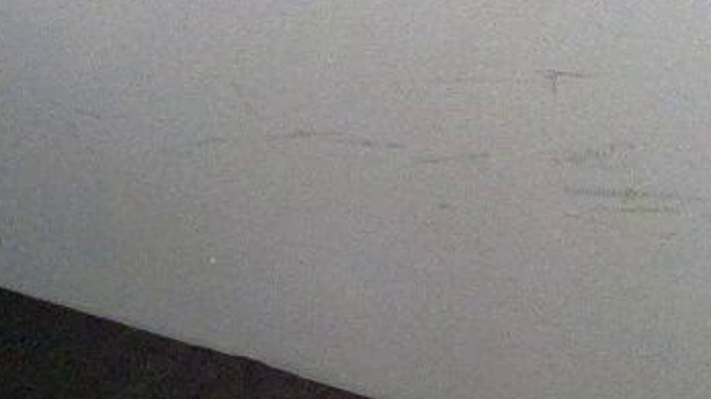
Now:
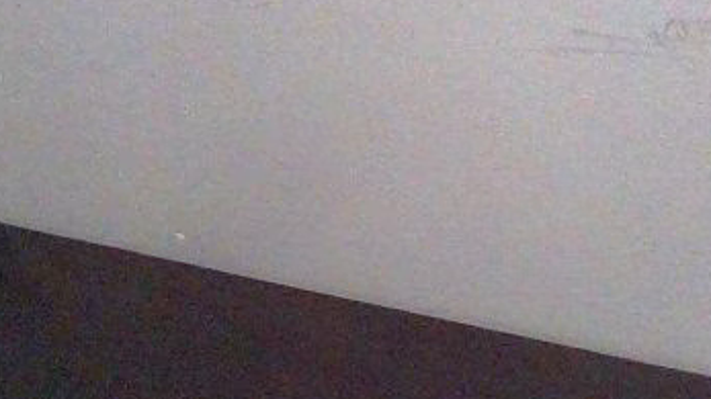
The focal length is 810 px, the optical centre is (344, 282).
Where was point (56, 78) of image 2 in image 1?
[468, 292]
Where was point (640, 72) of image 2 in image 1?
out of view
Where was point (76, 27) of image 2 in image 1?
[490, 251]
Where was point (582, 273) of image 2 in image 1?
out of view
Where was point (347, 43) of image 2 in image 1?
out of view
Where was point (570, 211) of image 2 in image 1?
out of view
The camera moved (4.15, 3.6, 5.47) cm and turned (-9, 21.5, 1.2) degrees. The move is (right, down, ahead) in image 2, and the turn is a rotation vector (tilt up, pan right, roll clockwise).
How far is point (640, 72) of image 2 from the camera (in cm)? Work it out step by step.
In image 1: out of view, so can't triangulate
Depth by eye ≈ 33.6 cm
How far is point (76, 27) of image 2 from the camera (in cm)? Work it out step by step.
In image 1: (490, 251)
Lens distortion: small
Corrected for the turn = (490, 251) rotated by (9, -21.5, -1.2) degrees = (180, 120)
Disparity in x = 180 − 76 = 104 px
Pixels from centre = 180 − 344 = -164 px
Depth = (focal length × move right − pixels from centre × move ahead) ÷ disparity = (810 × 4.15 − (-164) × 5.47) ÷ 104 = (3361.5 − (-897.08)) ÷ 104 = 4258.58 ÷ 104 = 40.9 cm
